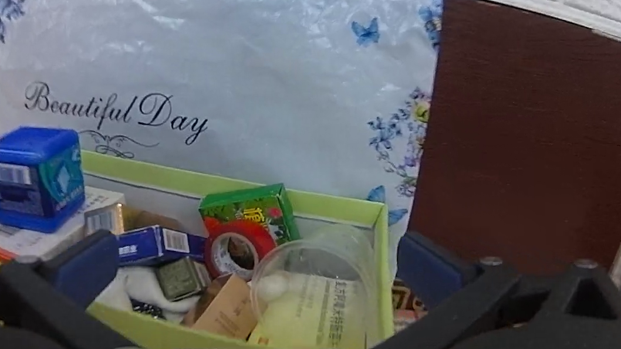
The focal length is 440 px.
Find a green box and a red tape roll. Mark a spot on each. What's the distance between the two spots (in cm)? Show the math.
Green box: at (155, 188), depth: about 33.6 cm
Red tape roll: at (240, 244), depth: about 29.7 cm
Offset in the image plane: about 7.6 cm
Depth offset = 33.6 - 29.7 = 3.9 cm
Straight-line distance = sqrt(offset in the image plane^2 + depth offset^2) = sqrt(7.6^2 + 3.9^2) = 8.5 cm
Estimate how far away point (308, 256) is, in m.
0.311
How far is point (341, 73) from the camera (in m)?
0.290
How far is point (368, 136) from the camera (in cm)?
29.6
